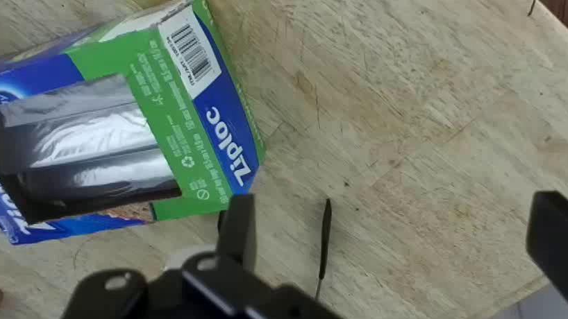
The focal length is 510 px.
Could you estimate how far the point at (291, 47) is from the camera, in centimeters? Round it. ~35cm
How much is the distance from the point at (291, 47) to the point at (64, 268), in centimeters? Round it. ~34cm
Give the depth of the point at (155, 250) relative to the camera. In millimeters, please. ~483mm
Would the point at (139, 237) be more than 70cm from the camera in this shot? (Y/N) N
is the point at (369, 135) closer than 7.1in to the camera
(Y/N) N
